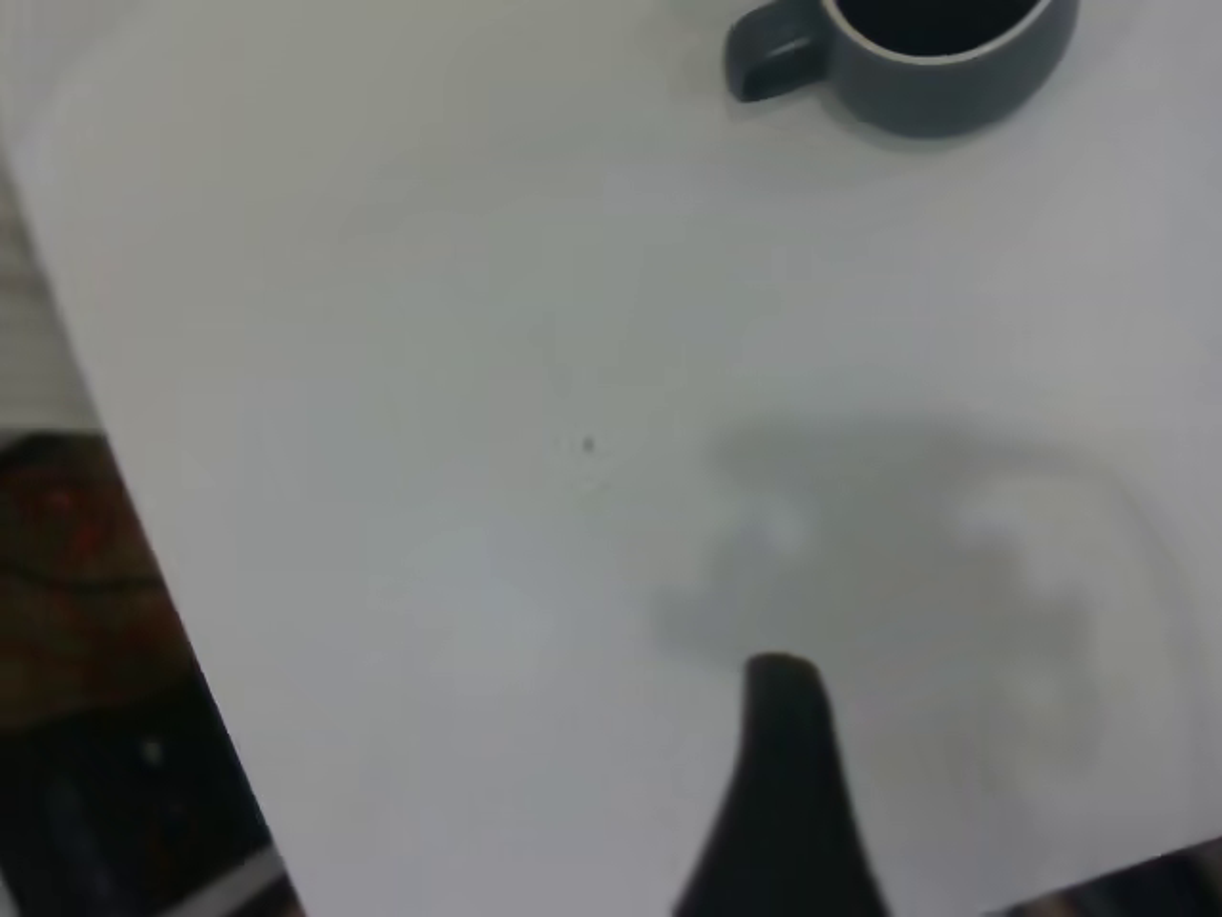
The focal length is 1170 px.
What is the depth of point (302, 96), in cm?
54.7
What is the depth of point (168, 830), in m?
1.586
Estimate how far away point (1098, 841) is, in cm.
45.8
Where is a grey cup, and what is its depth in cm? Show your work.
Location: (923, 67)
Endpoints: (726, 68), (1053, 68)
Size in the image = 1053 - 726 = 327 px
Real size ≈ 11.5 cm
Depth = focal length · real size / size in the image = 1170 · 11.5 / 327 = 41.1 cm
